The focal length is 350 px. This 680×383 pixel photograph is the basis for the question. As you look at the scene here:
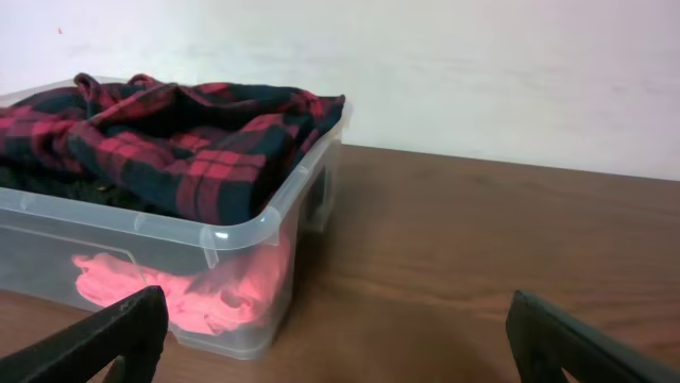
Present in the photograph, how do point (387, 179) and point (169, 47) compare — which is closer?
point (387, 179)

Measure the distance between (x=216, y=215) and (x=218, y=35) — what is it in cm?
50.1

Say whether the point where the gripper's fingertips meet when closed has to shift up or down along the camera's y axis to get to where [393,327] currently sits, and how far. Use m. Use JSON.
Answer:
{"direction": "down", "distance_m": 0.083}

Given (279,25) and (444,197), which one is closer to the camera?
(444,197)

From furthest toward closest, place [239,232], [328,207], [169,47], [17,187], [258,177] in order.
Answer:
[169,47] > [328,207] > [17,187] > [258,177] > [239,232]

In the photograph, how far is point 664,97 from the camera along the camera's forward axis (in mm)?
496

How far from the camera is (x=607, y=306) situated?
31.9 cm

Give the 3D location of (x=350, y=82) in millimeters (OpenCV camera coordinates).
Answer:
(22, -180, 579)

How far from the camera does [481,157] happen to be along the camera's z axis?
0.589 meters

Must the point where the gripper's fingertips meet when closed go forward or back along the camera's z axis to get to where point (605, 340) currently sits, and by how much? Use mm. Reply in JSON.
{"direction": "back", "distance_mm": 29}

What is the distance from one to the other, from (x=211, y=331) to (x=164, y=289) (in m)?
0.047

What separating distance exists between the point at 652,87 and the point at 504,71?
0.677 ft

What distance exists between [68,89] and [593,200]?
2.095ft

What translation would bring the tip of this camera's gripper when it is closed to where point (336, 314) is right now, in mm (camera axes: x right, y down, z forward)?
(0, 76, 211)

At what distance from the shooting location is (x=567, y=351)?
70 mm

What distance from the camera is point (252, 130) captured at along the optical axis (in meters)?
0.270

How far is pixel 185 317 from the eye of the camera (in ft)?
0.852

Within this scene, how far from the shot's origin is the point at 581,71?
502 mm

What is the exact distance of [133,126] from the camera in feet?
0.904

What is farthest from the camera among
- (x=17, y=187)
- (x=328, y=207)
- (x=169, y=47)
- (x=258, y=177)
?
(x=169, y=47)

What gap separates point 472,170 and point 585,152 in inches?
7.33

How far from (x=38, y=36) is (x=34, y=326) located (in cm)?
65.0

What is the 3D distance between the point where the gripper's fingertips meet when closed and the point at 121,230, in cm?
15.4

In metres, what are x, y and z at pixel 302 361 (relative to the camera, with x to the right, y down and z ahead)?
(-0.027, 0.133, 0.267)

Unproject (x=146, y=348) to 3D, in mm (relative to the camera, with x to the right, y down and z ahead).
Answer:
(-48, 40, 87)

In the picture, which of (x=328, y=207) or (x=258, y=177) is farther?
(x=328, y=207)

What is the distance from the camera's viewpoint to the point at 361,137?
2.030 ft
